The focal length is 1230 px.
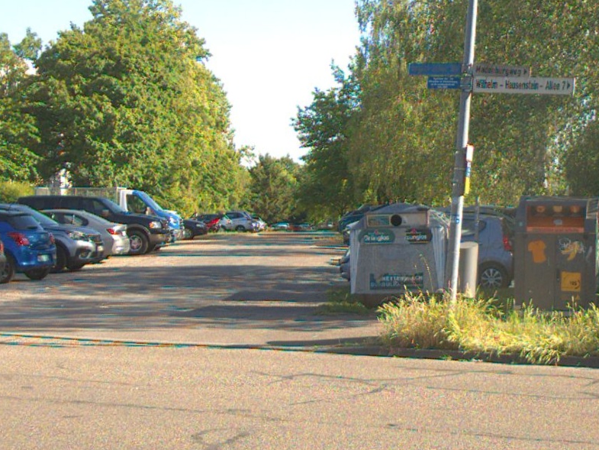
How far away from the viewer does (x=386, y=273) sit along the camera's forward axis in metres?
19.1

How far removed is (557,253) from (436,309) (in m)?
3.40

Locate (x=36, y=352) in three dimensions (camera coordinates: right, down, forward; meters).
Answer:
(-3.19, 1.47, 15.23)

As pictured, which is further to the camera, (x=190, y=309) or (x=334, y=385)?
(x=190, y=309)

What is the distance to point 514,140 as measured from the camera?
28.0 m

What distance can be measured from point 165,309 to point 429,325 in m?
6.27

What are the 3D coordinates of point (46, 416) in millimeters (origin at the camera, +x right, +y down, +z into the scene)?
(-1989, 1444, 9898)

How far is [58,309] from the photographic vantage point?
2082 cm

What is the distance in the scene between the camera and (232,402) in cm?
1059

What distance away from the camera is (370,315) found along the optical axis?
1893cm

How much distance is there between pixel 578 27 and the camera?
80.2 feet

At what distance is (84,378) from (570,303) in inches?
326

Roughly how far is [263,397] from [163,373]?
2065 mm

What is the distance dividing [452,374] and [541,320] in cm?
542

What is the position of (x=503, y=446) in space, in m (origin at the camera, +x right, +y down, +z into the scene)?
(1.41, 1.46, 8.45)

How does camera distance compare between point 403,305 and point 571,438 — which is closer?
point 571,438

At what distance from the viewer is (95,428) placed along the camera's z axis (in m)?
9.19

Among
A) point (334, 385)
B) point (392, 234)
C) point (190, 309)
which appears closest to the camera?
point (334, 385)

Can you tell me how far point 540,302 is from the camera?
59.7 feet

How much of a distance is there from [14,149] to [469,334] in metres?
68.8

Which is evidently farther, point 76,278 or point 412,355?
point 76,278

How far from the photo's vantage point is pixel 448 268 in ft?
62.4

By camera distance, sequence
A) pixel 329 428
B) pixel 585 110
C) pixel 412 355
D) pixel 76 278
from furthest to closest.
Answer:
pixel 76 278
pixel 585 110
pixel 412 355
pixel 329 428
